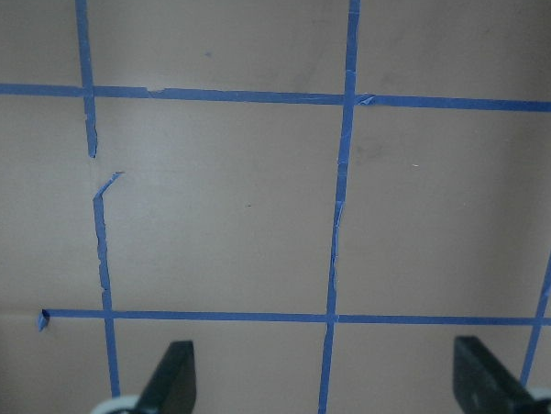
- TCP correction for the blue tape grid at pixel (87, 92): Left by 0.20 m; up by 0.13 m
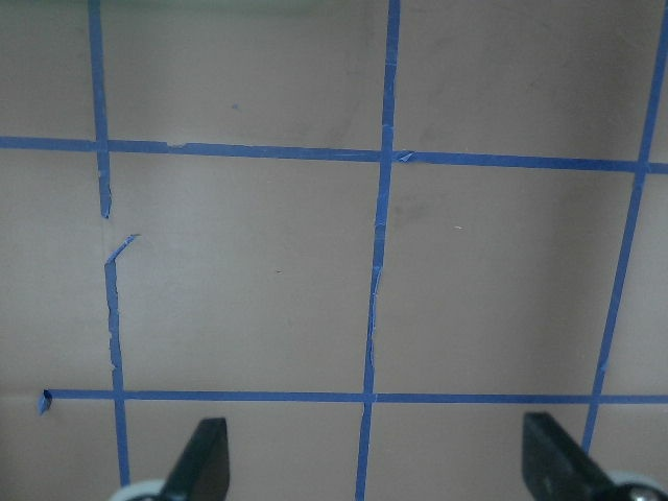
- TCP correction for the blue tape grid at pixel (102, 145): Left by 0.21 m; up by 0.12 m
